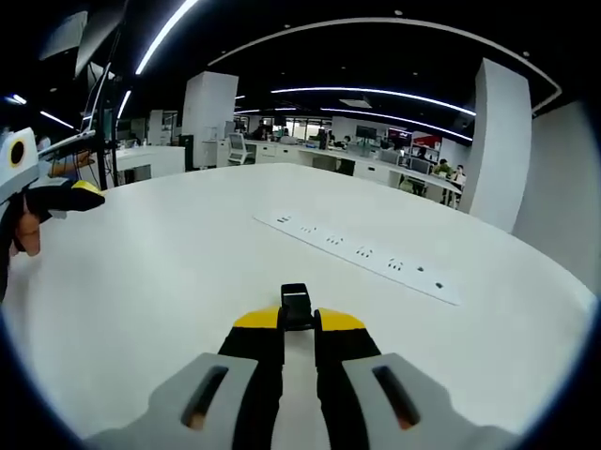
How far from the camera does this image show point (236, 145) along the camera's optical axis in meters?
3.062

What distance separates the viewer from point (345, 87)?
3681 millimetres

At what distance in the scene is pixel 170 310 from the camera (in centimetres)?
11.7

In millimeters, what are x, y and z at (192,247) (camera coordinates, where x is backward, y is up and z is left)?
(-197, -28, 119)

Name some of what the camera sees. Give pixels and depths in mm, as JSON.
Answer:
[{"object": "worktop", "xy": [169, 282], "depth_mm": 143}, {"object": "white power strip", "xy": [364, 258], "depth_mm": 222}]

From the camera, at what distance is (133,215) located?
248mm

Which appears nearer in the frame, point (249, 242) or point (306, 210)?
point (249, 242)

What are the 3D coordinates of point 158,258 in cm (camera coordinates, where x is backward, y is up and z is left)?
(-16.8, -3.7, 15.0)

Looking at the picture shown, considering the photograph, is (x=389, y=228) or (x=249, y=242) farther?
(x=389, y=228)

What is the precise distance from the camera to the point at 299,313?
0.124 m

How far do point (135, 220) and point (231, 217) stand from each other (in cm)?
16.3

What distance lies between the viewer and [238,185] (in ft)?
1.495

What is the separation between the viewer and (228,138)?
3.126 meters

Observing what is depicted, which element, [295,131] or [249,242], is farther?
[295,131]

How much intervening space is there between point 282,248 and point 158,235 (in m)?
0.163

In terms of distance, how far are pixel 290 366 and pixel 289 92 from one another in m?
5.714

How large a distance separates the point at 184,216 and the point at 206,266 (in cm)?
13.9

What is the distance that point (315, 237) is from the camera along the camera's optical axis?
0.837ft
